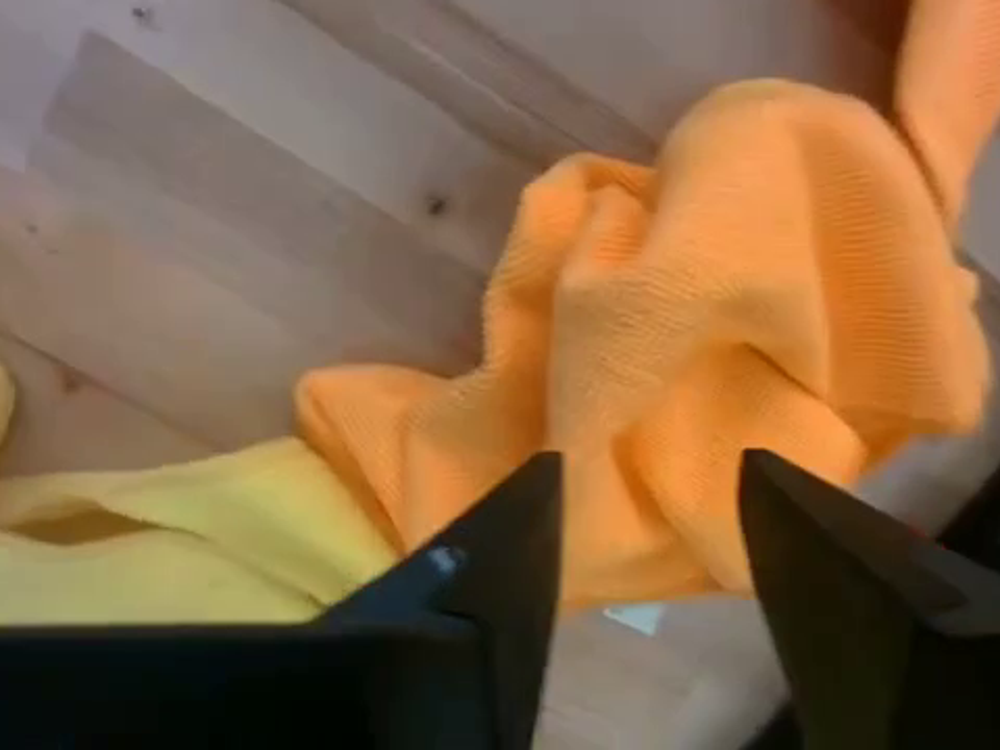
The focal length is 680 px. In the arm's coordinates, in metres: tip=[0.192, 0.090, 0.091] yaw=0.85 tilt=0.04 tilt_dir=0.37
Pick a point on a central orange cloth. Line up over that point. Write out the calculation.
Central orange cloth: pixel (730, 303)
Where the gripper would land: (648, 391)
Error right in the picture ≈ 0.015 m
Error up in the picture ≈ 0.020 m
Picture right, in the arm's axes = (cos(yaw), sin(yaw)) = (cos(0.85), sin(0.85)) = (0.660, 0.751)
Picture up, in the arm's axes = (-sin(yaw), cos(yaw)) = (-0.751, 0.660)
Move = error right · picture right + error up · picture up = 0.015 · (0.660, 0.751) + 0.020 · (-0.751, 0.660) = (-0.005, 0.024) m
New position = tip + move = (0.192, 0.090) + (-0.005, 0.024) = (0.187, 0.114) m
Length of the move = √((-0.005)² + 0.024²) = 0.025 m
Lined up before moving (within 0.02 m)? 0.025 ≥ 0.02, so no
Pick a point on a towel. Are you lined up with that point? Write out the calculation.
Towel: pixel (230, 538)
Where the gripper would land: (648, 391)
Error right in the picture ≈ -0.118 m
Error up in the picture ≈ -0.063 m
Picture right, in the arm's axes = (cos(yaw), sin(yaw)) = (cos(0.85), sin(0.85)) = (0.660, 0.751)
Picture up, in the arm's axes = (-sin(yaw), cos(yaw)) = (-0.751, 0.660)
Move = error right · picture right + error up · picture up = -0.118 · (0.660, 0.751) + (-0.063) · (-0.751, 0.660) = (-0.031, -0.130) m
New position = tip + move = (0.192, 0.090) + (-0.031, -0.130) = (0.161, -0.040) m
Length of the move = √((-0.031)² + (-0.130)²) = 0.134 m
Lined up (within 0.02 m)? 0.134 ≥ 0.02, so no
